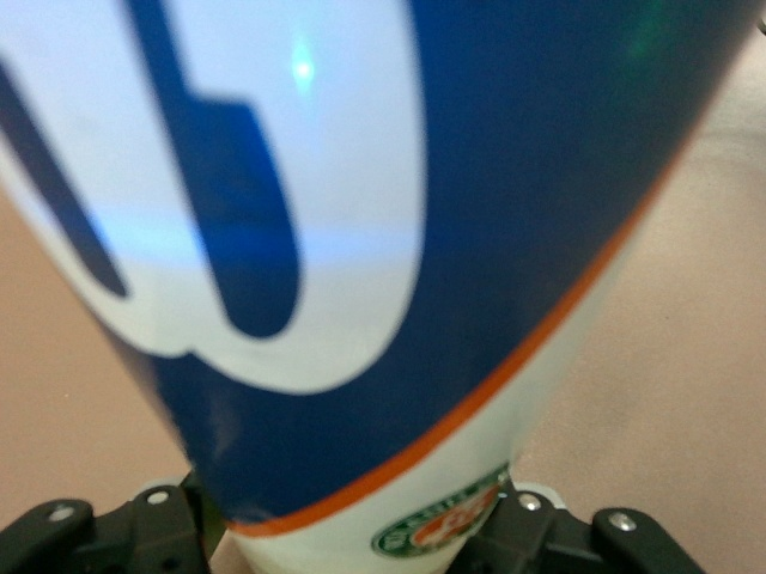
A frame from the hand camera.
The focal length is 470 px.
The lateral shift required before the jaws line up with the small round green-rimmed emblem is 1.8 cm right.
